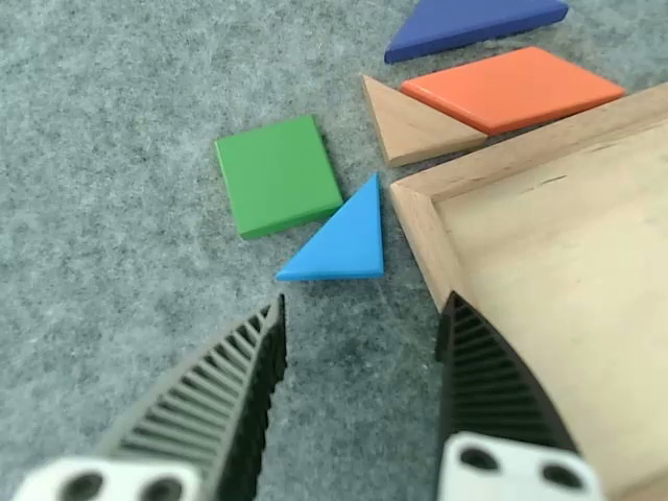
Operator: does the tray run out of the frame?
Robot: Yes, on the right
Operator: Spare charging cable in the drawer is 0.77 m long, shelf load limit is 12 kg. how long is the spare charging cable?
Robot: 0.77 m
Operator: Work out how far the blue triangle @ [342, 245] is from the camera's viewpoint. I need it in m.
Robot: 0.131 metres
Operator: The orange parallelogram @ [511, 89] — depth, in m?
Robot: 0.153 metres
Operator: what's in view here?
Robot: A green square, a bright blue triangle, a bare wood triangle, an orange parallelogram, part of a dark blue piece, a wooden tray and two black gripper fingers on a grey mat.
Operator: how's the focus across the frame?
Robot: Pieces fairly sharp, near gripper parts blurry
